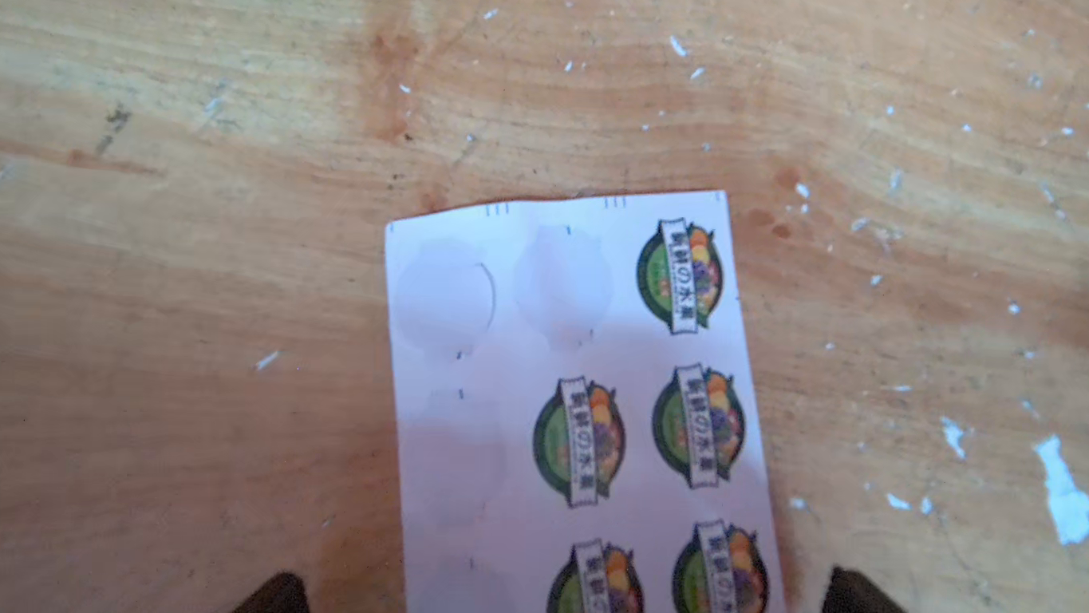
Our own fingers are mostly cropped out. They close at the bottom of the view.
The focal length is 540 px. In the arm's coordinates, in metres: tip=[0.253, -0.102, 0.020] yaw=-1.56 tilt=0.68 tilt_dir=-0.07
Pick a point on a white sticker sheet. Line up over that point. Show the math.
White sticker sheet: pixel (449, 480)
Spot straight below the gripper: (558, 586)
Gap right in the picture ≈ -0.021 m
Gap up in the picture ≈ 0.018 m
Picture right, in the arm's axes = (cos(yaw), sin(yaw)) = (cos(-1.56), sin(-1.56)) = (0.011, -1.000)
Picture up, in the arm's axes = (-sin(yaw), cos(yaw)) = (1.000, 0.011)
Move = gap right × picture right + gap up × picture up = -0.021 × (0.011, -1.000) + 0.018 × (1.000, 0.011) = (0.018, 0.021) m
Target = tip + move = (0.253, -0.102) + (0.018, 0.021) = (0.271, -0.081) m
Length of the move = √(0.018² + 0.021²) = 0.028 m
Already lined up (within 0.02 m)? 0.028 ≥ 0.02, so no
